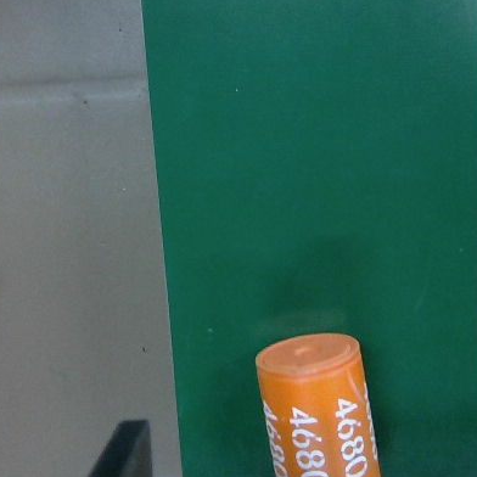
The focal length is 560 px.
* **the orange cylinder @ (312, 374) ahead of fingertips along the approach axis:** 2.1 inches
